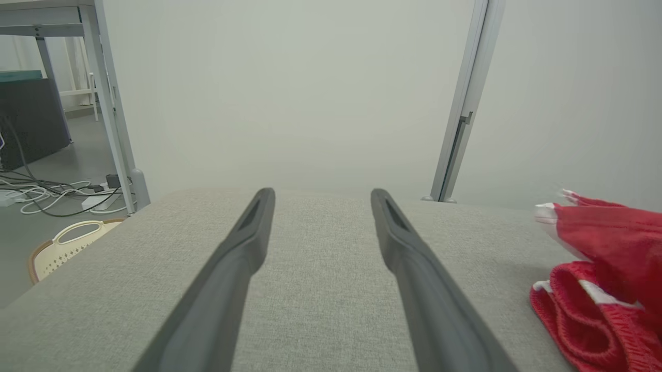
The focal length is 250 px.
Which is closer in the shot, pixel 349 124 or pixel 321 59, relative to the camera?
pixel 321 59

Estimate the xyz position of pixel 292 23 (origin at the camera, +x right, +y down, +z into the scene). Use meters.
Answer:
(-0.092, -0.401, 0.640)

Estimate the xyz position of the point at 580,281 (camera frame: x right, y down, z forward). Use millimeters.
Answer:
(209, 84, 201)

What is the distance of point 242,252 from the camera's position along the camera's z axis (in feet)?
0.24

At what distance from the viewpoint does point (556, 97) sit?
0.64 meters

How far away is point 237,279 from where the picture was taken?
0.222ft

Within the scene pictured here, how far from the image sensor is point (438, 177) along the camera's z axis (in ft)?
2.53

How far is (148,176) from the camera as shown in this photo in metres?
0.89

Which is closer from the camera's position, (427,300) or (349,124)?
(427,300)

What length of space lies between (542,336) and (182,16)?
0.93 m

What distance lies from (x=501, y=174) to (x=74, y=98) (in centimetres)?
378.2

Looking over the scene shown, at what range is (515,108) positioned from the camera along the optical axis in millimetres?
663

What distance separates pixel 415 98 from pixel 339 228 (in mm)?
476

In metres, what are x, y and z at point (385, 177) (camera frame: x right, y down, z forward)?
(0.175, -0.007, 0.787)

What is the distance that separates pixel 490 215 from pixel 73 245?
1043 millimetres

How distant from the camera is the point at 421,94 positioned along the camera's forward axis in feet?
2.22

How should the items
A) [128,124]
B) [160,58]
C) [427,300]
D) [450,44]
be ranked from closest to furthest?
[427,300] → [450,44] → [160,58] → [128,124]

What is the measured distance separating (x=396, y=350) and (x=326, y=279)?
0.320 ft

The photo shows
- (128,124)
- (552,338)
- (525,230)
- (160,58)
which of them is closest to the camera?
(552,338)

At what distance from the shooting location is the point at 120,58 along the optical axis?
72.0 cm

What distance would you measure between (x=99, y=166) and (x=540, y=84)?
6.907ft

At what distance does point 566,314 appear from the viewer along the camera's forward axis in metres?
0.20

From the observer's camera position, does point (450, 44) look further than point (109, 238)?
Yes
